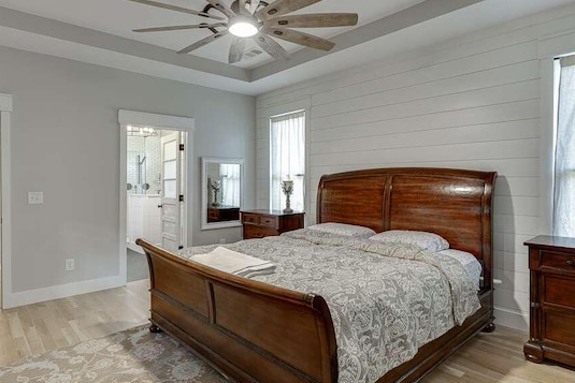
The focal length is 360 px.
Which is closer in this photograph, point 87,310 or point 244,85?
point 87,310

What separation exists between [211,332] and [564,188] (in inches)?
119

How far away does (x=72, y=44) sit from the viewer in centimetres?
365

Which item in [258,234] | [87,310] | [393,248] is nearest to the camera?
[393,248]

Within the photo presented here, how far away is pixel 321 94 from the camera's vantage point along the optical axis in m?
4.84

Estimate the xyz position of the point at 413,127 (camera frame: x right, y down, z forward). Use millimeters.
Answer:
(1371, -706, 3879)

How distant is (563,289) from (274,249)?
7.18 ft

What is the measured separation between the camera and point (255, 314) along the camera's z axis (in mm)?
2046

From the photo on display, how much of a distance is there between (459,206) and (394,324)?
174cm

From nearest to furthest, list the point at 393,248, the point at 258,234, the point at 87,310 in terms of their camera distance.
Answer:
the point at 393,248, the point at 87,310, the point at 258,234

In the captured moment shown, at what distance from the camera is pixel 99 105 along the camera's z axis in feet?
14.3

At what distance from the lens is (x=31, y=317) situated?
11.7 feet

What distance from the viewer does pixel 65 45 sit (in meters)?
3.68

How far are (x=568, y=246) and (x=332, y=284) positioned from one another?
1754mm

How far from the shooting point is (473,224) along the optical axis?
127 inches

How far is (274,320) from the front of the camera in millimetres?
1929

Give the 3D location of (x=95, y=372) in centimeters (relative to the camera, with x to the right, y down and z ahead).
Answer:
(-134, 127, 254)

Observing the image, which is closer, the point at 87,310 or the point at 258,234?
the point at 87,310

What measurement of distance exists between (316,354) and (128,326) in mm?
2328

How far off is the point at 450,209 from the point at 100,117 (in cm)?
411

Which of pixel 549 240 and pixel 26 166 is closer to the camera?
pixel 549 240

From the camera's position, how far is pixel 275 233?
15.4ft

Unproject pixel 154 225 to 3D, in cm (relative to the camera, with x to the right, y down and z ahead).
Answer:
(-251, 64, 676)
